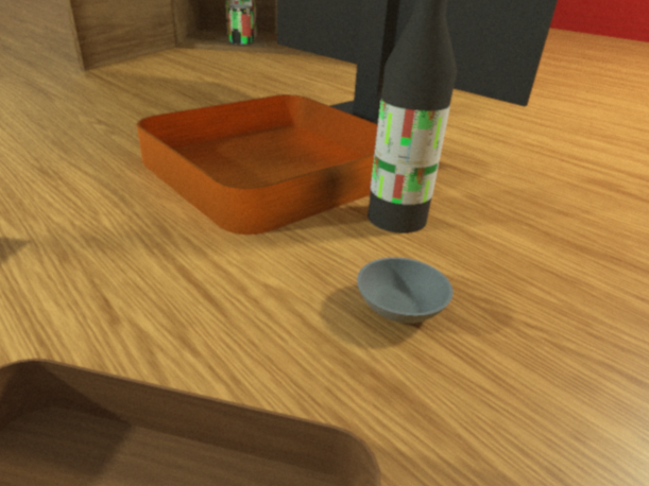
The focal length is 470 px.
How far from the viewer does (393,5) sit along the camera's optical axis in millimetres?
800

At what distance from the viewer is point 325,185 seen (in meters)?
0.588

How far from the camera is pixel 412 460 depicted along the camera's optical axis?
0.316 m

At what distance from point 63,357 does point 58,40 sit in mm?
1457

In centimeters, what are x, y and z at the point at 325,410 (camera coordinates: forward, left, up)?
(34.7, -0.1, -12.4)

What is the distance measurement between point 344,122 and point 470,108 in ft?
1.345

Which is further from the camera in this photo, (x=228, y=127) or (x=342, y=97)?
(x=342, y=97)

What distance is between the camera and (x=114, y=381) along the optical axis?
11.84 inches

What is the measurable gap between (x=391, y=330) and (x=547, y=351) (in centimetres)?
13.7

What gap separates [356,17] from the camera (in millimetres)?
873

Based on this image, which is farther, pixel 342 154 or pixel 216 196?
pixel 342 154

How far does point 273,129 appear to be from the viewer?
85.8cm

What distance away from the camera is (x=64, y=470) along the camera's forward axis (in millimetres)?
293

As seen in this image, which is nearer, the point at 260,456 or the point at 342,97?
the point at 260,456

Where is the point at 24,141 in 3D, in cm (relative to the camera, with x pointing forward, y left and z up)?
(75.6, 48.7, 16.5)

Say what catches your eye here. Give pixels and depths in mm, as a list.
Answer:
- monitor (376, 21): 814 mm
- bin (261, 158): 740 mm
- bowl (404, 289): 470 mm

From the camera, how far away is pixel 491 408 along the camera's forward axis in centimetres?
35.7

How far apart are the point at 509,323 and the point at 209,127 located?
1.871 feet
